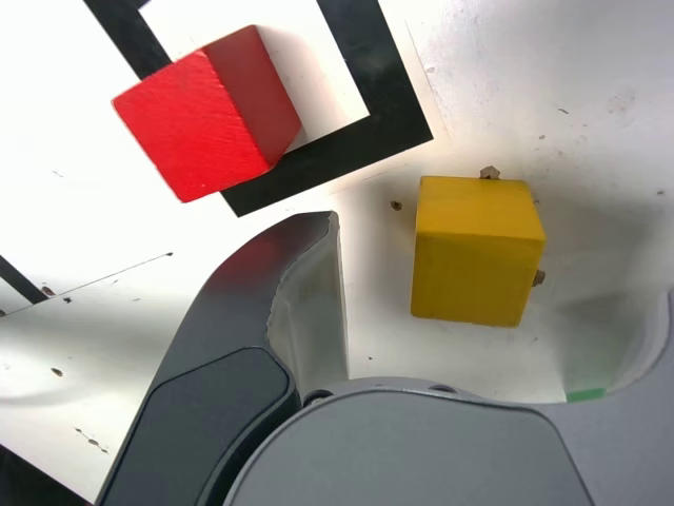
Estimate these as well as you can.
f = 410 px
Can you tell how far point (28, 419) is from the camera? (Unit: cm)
40.6 cm.
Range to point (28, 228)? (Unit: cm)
23.4 cm.
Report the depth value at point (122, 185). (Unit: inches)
7.9 in.
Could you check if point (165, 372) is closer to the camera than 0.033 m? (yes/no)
No.
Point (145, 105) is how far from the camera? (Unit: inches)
5.0 in.
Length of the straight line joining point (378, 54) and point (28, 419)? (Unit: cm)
47.6 cm.
